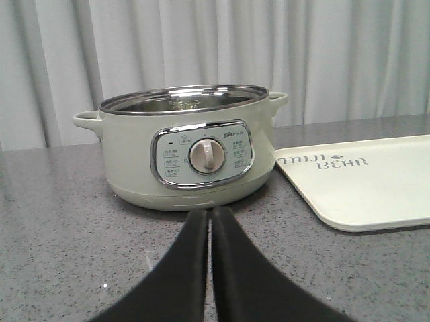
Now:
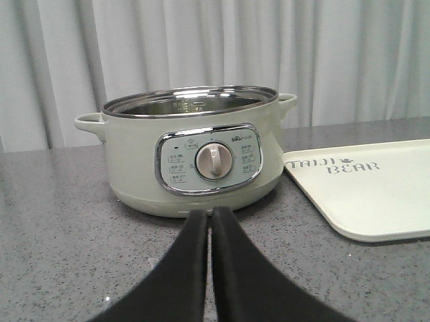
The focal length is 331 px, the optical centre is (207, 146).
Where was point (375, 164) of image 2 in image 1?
[363, 159]
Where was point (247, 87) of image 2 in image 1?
[240, 86]
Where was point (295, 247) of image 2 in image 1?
[284, 237]
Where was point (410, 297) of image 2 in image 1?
[390, 281]
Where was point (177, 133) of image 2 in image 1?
[172, 129]
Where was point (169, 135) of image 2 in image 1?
[164, 131]
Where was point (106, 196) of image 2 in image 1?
[103, 191]
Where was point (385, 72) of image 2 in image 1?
[375, 72]
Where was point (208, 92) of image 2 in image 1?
[202, 91]
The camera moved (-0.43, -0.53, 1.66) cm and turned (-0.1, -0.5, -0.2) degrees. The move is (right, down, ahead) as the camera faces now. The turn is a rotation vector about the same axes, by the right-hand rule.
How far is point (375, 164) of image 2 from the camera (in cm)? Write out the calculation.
Match in image 1: (363, 159)
Lens distortion: small
With the camera's turn undone = (363, 159) rotated by (0.1, 0.5, 0.2) degrees = (366, 159)
Disparity in x = 366 - 375 = -9 px, too small to triangulate
Depth by eye ≈ 52.4 cm
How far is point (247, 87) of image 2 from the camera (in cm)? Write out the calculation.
Match in image 1: (240, 86)
Lens distortion: small
With the camera's turn undone = (240, 86) rotated by (0.1, 0.5, 0.2) degrees = (243, 85)
Disparity in x = 243 - 247 = -4 px, too small to triangulate
Depth by eye ≈ 52.9 cm
